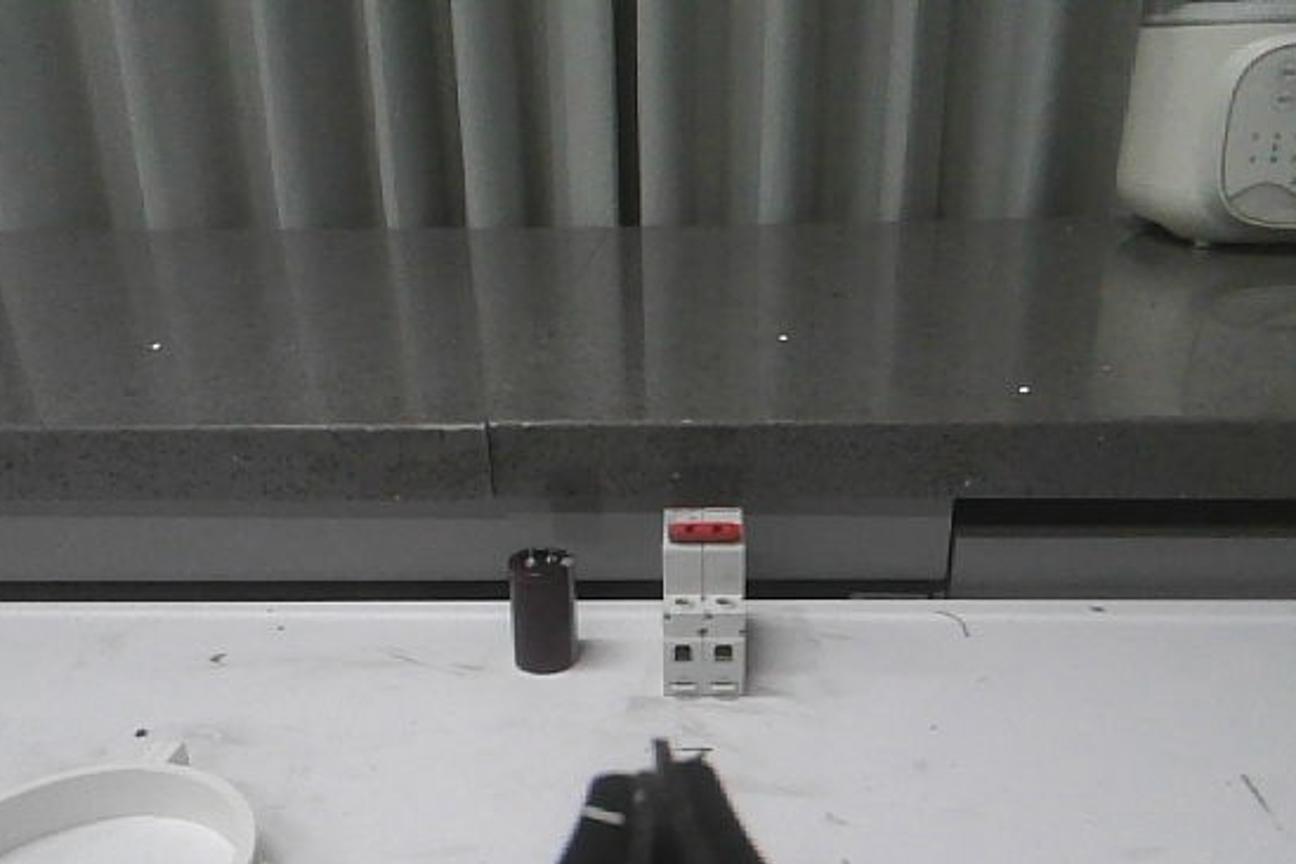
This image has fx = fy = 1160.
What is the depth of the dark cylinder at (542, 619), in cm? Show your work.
True span ≈ 5.7 cm
Endpoints: (539, 548), (546, 673)
Span in the image = sqrt((546 - 539)^2 + (673 - 548)^2) = 125 px
Distance = focal length * true span / span in the image = 1160 * 5.7 / 125 = 52.9 cm
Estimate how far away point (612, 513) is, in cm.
58.9
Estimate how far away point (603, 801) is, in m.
0.104
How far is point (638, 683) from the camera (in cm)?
52.1
